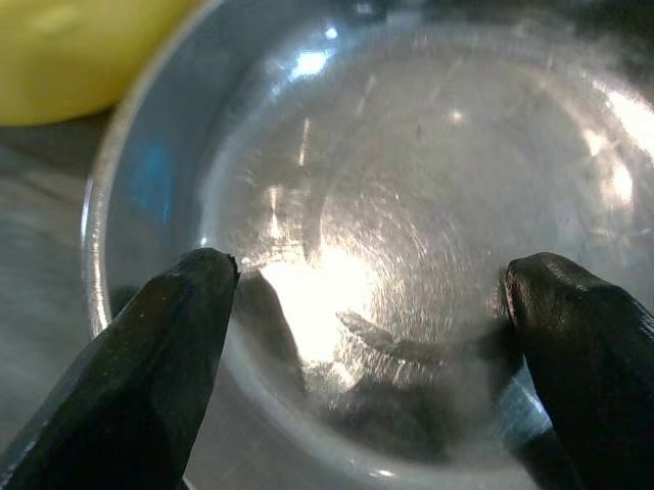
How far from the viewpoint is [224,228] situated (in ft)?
0.401

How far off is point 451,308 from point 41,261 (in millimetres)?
111

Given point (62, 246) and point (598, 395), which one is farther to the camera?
point (62, 246)

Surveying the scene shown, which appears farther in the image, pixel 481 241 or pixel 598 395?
pixel 481 241

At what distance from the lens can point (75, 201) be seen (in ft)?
0.391

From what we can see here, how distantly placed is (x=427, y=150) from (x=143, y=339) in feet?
0.302

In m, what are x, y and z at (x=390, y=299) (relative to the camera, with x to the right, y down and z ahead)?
(0.017, 0.016, 0.111)

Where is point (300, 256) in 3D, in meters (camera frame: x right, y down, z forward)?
(-0.008, 0.005, 0.116)

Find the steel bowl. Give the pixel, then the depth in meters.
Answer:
(409, 162), 0.121 meters

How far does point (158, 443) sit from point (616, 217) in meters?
0.124

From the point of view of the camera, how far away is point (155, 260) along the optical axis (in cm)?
11.1

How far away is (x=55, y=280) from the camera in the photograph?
0.360ft

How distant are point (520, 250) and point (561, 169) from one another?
2.8cm

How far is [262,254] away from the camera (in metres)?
0.118

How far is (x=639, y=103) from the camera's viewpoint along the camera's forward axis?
121mm

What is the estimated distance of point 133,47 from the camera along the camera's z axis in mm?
113

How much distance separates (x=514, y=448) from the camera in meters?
0.098

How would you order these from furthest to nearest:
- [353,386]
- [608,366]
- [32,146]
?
[32,146], [353,386], [608,366]
